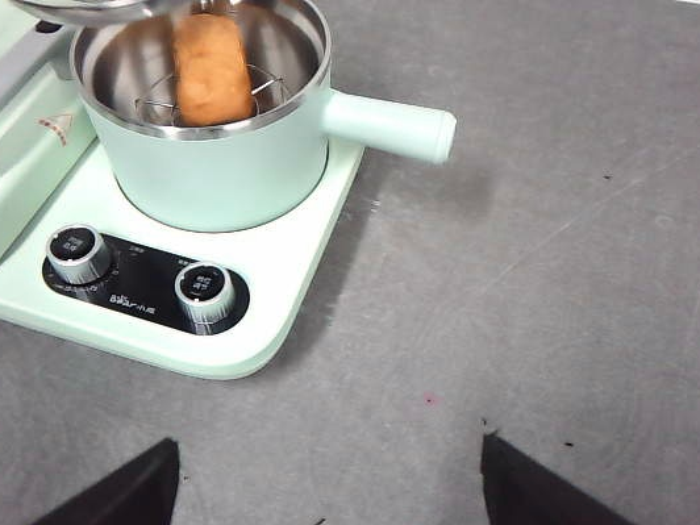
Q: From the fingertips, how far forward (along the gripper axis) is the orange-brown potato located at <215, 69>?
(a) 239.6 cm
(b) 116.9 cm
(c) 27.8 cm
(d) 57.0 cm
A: c
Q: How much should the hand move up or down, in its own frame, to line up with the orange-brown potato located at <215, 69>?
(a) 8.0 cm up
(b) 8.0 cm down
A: a
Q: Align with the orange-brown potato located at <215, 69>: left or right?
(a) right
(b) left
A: b
